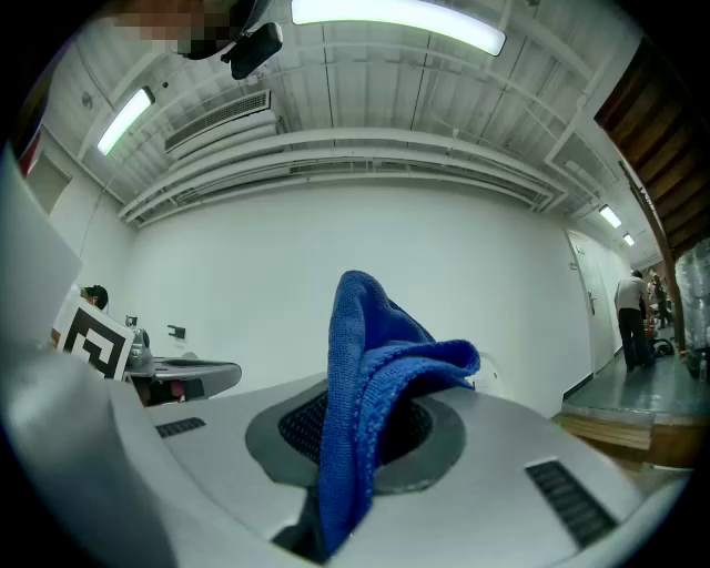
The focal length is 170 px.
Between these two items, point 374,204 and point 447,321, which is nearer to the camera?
point 447,321

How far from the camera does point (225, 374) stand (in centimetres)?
15.2

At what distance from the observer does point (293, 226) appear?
141.3 cm

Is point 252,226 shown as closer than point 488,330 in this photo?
No

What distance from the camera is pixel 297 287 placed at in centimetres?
122.0

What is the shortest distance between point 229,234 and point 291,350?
1339 mm

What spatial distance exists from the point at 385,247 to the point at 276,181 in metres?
1.370

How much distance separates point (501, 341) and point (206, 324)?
96.52 inches

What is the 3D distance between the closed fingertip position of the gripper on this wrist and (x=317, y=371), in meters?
1.089

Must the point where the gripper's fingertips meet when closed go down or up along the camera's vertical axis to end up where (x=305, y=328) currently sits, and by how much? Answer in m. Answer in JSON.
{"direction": "down", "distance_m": 0.247}

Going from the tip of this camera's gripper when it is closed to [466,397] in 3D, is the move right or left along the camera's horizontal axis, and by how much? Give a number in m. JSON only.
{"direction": "right", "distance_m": 0.055}

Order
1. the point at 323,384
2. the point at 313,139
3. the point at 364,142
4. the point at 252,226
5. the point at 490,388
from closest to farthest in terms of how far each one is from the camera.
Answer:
the point at 323,384 → the point at 490,388 → the point at 313,139 → the point at 364,142 → the point at 252,226

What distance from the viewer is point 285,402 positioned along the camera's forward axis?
62mm

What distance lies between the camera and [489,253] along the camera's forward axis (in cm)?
132.6

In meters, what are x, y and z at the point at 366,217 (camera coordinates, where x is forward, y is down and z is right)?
(1.440, -0.616, 0.064)

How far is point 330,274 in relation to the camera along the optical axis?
49.41 inches

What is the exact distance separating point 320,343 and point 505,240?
2.015m

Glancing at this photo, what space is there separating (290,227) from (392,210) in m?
0.960

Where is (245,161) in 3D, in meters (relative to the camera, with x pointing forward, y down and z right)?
(1.195, -1.199, -1.093)

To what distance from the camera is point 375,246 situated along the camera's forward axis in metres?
1.338

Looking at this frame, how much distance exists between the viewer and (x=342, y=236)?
4.499 ft

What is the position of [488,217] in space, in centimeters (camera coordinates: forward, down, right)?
(147.7, -74.4, 140.5)

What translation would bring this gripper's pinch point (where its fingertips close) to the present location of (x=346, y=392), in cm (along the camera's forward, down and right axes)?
(-3.4, -0.2, 0.1)

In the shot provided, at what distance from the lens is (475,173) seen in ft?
4.785

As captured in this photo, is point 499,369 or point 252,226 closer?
point 499,369

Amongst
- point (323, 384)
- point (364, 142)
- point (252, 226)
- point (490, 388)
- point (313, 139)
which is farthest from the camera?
point (252, 226)

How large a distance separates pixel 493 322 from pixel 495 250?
72.1 cm
